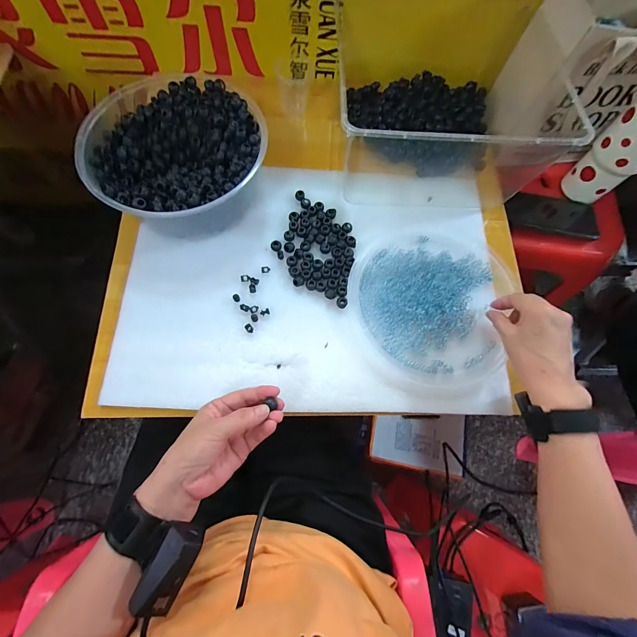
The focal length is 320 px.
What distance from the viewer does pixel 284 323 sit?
18.25 inches

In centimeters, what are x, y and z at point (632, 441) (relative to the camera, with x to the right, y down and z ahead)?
(67.8, 26.5, 69.7)

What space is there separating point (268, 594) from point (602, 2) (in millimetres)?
881

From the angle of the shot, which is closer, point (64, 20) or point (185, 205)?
point (185, 205)

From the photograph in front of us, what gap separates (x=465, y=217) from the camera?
21.27 inches

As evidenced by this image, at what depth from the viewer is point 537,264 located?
2.227ft

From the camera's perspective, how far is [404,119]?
1.919 feet

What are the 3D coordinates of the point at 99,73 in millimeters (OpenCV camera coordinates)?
(-462, -517, 682)

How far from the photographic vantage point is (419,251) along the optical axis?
19.96 inches

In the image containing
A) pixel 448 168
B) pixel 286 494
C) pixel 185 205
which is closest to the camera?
pixel 185 205

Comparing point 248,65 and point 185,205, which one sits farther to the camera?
point 248,65

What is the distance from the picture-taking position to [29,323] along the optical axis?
125.5cm

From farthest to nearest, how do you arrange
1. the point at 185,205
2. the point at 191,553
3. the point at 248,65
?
the point at 248,65 → the point at 185,205 → the point at 191,553

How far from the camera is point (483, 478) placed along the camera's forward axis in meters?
0.927

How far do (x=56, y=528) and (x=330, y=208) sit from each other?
1.108m

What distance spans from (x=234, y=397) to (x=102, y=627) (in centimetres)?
22.1

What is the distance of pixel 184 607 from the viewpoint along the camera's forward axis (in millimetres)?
299

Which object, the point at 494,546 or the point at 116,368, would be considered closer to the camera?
the point at 116,368

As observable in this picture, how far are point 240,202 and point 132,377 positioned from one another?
12.05 inches

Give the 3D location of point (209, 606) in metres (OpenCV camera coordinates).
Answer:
(-0.097, 0.257, 0.288)

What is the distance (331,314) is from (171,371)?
0.236 metres

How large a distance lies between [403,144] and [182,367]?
1.658 feet

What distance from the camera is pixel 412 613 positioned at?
37.5cm
